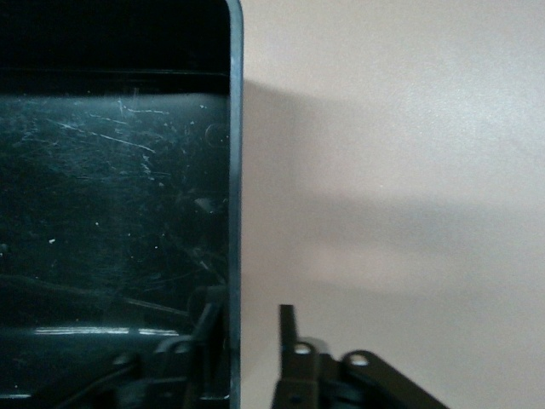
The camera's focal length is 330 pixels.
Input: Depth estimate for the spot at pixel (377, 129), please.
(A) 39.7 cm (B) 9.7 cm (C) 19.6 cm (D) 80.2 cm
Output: (C) 19.6 cm
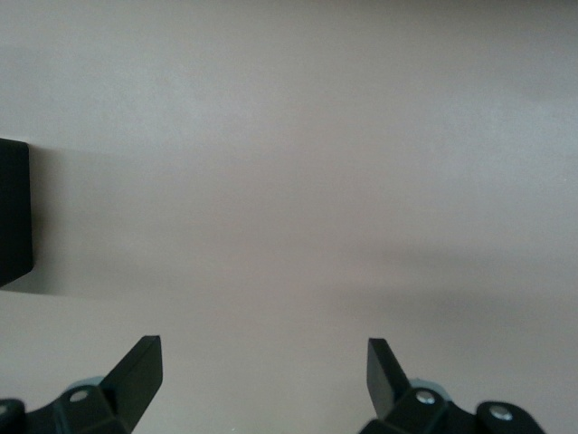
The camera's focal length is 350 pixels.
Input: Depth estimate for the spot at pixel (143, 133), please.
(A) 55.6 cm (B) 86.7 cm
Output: (A) 55.6 cm
